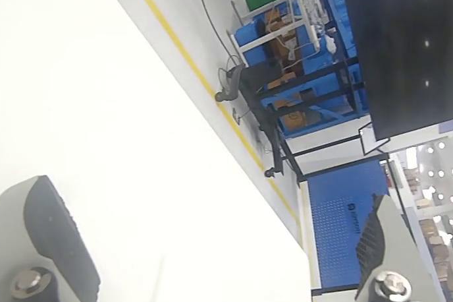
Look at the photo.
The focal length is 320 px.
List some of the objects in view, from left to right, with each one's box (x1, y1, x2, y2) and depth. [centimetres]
blue storage bin: [234, 22, 267, 65]; 330.7 cm
blue storage bin: [297, 26, 333, 74]; 310.1 cm
blue pegboard: [307, 161, 388, 287]; 391.5 cm

